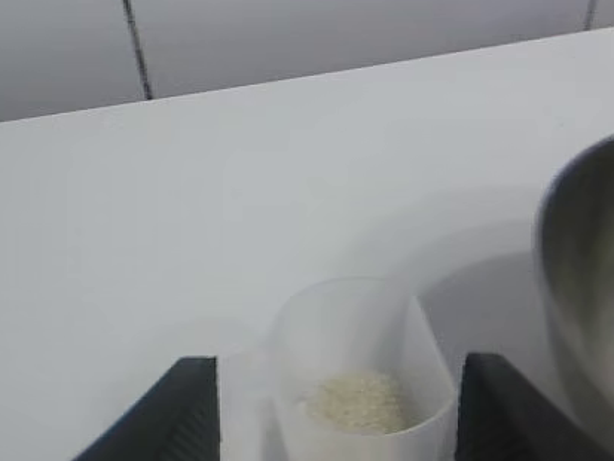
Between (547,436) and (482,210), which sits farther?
(482,210)

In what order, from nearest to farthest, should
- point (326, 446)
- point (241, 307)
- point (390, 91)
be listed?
point (326, 446) < point (241, 307) < point (390, 91)

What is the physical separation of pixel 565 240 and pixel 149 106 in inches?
11.86

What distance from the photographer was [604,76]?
533 mm

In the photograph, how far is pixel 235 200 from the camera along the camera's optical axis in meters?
0.439

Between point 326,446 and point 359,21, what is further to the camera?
point 359,21

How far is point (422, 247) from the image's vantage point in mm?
399

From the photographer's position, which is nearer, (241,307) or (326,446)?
(326,446)

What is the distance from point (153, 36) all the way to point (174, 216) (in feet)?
0.719

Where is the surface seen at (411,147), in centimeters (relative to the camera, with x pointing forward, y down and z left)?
(47.2, -5.1, -6.4)

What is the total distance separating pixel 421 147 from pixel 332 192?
7.0 cm

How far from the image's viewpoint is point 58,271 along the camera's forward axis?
15.80 inches

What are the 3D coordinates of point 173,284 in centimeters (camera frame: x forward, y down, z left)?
(39.1, 2.7, 6.7)

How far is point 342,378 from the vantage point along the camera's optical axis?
0.332m

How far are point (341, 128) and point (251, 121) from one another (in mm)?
58

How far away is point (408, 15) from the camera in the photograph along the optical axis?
0.637 m

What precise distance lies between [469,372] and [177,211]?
33.4 cm

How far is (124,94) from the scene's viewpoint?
0.615 metres

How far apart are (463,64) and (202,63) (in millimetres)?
207

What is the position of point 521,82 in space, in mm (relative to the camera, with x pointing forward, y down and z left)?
(528, -103, -149)

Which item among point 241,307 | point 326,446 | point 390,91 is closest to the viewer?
point 326,446

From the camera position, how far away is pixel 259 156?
0.469m

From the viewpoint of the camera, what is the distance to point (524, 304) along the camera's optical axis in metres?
0.361
